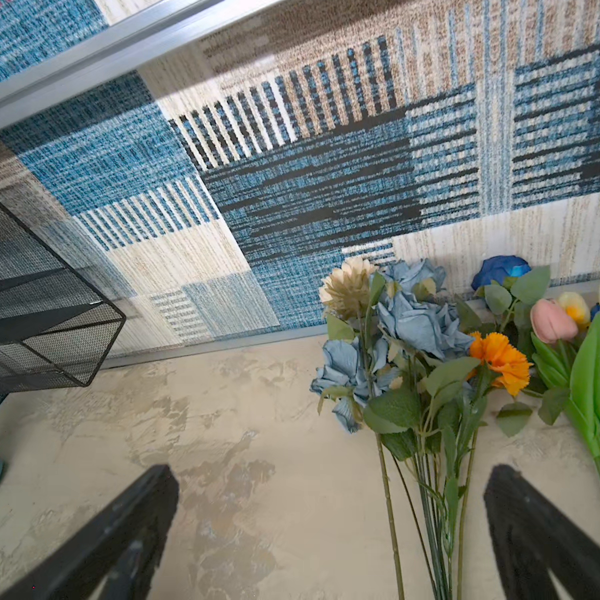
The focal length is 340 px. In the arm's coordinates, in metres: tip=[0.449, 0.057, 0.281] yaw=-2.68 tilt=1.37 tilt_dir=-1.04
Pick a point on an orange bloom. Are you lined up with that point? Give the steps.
Orange bloom: pixel (491, 348)
Spot straight below the gripper: below the image
Gap right in the image ~ 0.099 m
Gap up in the image ~ 0.180 m
Image right, in the arm's axes = (cos(yaw), sin(yaw)) = (cos(-2.68), sin(-2.68)) = (-0.895, -0.445)
Image up, in the arm's axes = (-sin(yaw), cos(yaw)) = (0.445, -0.895)
Move = gap right * image right + gap up * image up = 0.099 * (-0.895, -0.445) + 0.180 * (0.445, -0.895) = (-0.009, -0.205) m
Target = tip + move = (0.449, 0.057) + (-0.009, -0.205) = (0.440, -0.148) m
Length of the move = sqrt((-0.009)**2 + (-0.205)**2) = 0.205 m
Lined up (within 0.02 m)? 0.205 >= 0.02, so no
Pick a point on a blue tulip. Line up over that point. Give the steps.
Blue tulip: pixel (501, 267)
Spot straight below the gripper: below the image
Gap right in the image ~ 0.154 m
Gap up in the image ~ 0.302 m
Image right, in the arm's axes = (cos(yaw), sin(yaw)) = (cos(-2.68), sin(-2.68)) = (-0.895, -0.445)
Image up, in the arm's axes = (-sin(yaw), cos(yaw)) = (0.445, -0.895)
Move = gap right * image right + gap up * image up = 0.154 * (-0.895, -0.445) + 0.302 * (0.445, -0.895) = (-0.003, -0.339) m
Target = tip + move = (0.449, 0.057) + (-0.003, -0.339) = (0.446, -0.282) m
Length of the move = sqrt((-0.003)**2 + (-0.339)**2) = 0.339 m
Lined up before the move (within 0.02 m)? 0.339 >= 0.02, so no
